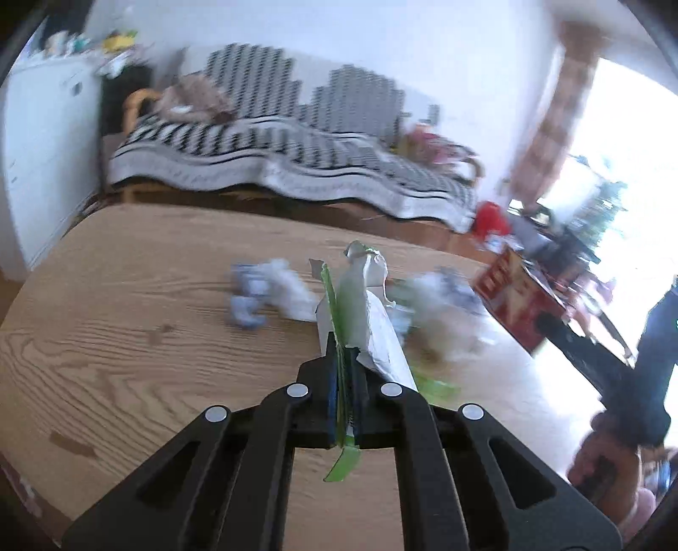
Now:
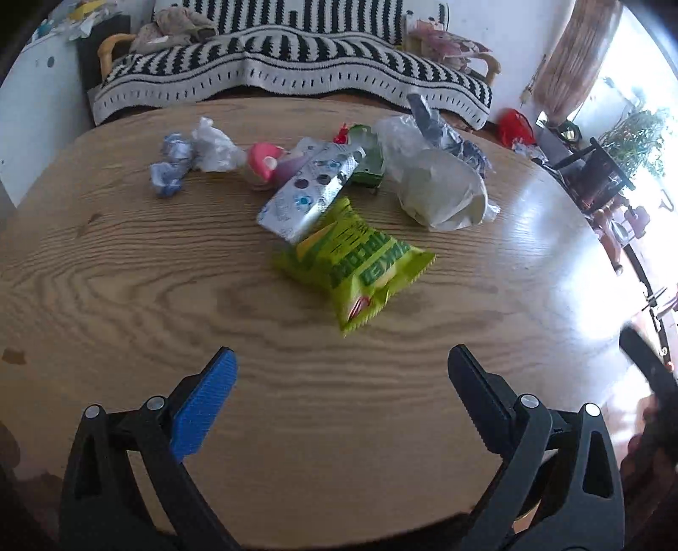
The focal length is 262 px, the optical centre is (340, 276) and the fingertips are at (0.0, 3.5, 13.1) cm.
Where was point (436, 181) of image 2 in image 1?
[450, 331]
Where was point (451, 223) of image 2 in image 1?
[458, 356]
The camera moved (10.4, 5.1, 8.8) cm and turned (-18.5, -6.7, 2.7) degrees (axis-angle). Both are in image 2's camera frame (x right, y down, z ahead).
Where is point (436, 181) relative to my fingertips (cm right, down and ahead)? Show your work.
Match in image 1: (450, 331)
Lens distortion: too large to triangulate
Depth ≈ 19.8 cm
Right of the camera ≈ 8.0 cm
Down from the camera ≈ -7.9 cm
Offset = (right, down, depth) - fingertips = (8.0, -7.9, 19.8) - (0.0, 3.5, 13.1) = (8.0, -11.4, 6.7) cm
Between the fingers? no
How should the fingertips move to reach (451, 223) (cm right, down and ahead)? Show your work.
Match in image 1: (458, 356)
Lens distortion: too large to triangulate
Depth ≈ 22.5 cm
Right of the camera ≈ 10.3 cm
Down from the camera ≈ -4.9 cm
Offset = (right, down, depth) - fingertips = (10.3, -4.9, 22.5) - (0.0, 3.5, 13.1) = (10.3, -8.4, 9.4) cm
Between the fingers? no
